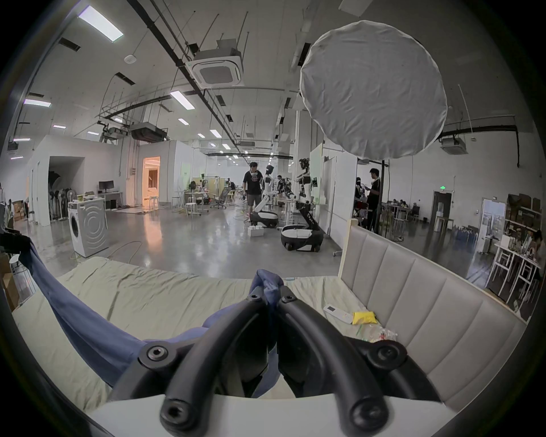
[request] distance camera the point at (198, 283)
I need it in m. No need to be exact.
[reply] 0.8 meters
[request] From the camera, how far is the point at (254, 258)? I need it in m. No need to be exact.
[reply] 2.3 meters
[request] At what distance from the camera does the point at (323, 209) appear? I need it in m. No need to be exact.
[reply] 3.7 meters
